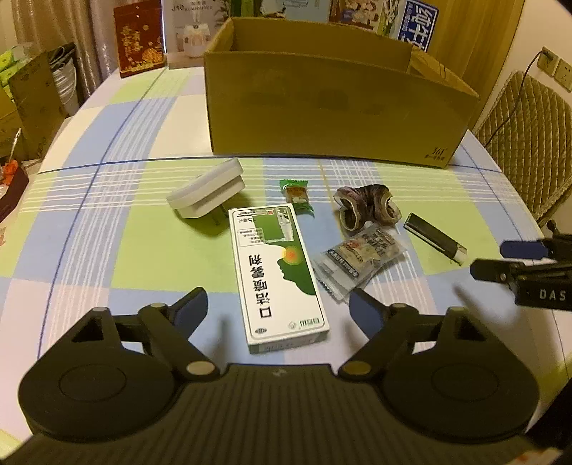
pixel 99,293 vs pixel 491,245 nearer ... pixel 99,293
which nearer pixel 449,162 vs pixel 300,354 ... pixel 300,354
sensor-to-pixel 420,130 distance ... 29.0cm
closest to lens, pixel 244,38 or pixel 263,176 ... pixel 263,176
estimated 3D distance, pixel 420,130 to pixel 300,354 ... 29.2cm
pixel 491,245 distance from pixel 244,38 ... 48.5cm
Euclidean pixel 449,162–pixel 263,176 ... 30.5cm
